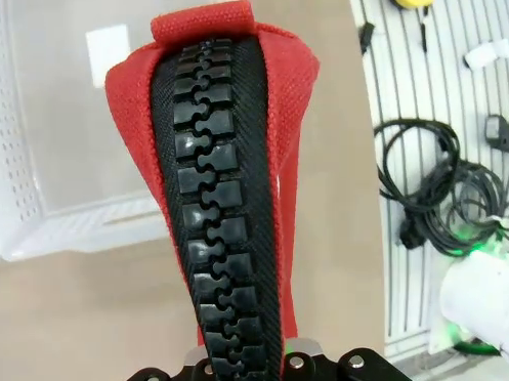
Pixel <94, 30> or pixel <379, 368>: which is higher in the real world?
Pixel <379, 368>
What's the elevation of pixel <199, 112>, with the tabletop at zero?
About 24.5 centimeters
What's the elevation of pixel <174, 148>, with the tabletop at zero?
About 24.6 centimeters
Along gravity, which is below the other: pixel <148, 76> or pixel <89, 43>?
Pixel <89, 43>
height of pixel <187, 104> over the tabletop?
About 24.3 centimeters
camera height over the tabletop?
About 32.1 centimeters
